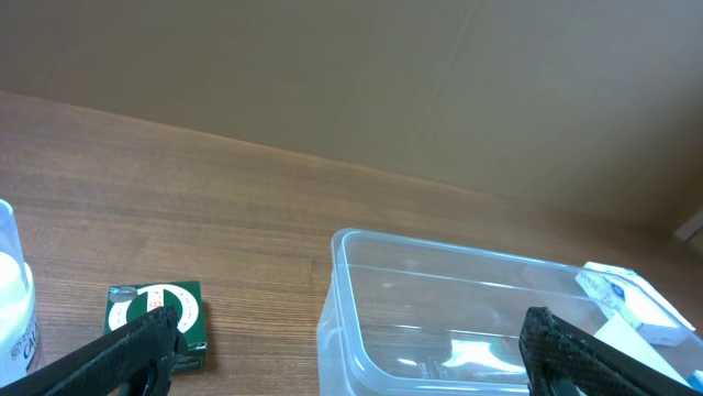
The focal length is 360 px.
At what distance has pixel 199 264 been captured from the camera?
33.4 cm

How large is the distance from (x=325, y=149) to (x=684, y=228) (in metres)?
0.884

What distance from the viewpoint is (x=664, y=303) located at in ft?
1.081

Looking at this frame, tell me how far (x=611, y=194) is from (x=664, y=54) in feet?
0.930

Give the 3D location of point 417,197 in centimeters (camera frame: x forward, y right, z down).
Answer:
(59.9, 10.9, -0.2)

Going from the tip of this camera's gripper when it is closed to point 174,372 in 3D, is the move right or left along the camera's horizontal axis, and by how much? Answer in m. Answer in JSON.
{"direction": "left", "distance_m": 0.121}

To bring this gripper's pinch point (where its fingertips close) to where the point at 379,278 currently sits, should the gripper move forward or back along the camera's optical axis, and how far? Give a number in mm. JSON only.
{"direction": "forward", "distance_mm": 215}

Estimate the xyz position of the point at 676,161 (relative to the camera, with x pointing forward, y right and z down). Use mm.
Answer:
(723, 663, -77)

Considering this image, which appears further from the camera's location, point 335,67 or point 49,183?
point 335,67

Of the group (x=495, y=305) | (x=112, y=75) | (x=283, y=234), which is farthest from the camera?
(x=112, y=75)

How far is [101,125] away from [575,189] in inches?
33.41

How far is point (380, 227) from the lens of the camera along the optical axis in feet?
1.593

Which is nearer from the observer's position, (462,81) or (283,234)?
(283,234)

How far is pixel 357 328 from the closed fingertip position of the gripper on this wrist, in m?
0.119

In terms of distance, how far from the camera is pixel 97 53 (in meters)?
0.483

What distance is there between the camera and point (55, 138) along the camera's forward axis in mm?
437

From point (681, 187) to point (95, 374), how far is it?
103.8cm

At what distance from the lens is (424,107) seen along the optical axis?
1.934ft

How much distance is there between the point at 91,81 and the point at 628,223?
3.527 ft

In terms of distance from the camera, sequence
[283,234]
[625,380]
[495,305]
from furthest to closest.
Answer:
[283,234] → [495,305] → [625,380]

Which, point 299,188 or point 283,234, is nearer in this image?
point 283,234

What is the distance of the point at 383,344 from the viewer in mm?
316

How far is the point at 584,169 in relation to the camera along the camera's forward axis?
70.6 cm

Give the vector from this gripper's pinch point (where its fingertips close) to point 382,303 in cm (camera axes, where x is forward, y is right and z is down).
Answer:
(23.5, 2.9, 6.3)

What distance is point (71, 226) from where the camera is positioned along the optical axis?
32.7 cm

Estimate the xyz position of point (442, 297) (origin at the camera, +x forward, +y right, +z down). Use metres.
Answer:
(0.335, 0.084, 0.093)

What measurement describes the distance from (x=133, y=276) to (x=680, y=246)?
3.402ft
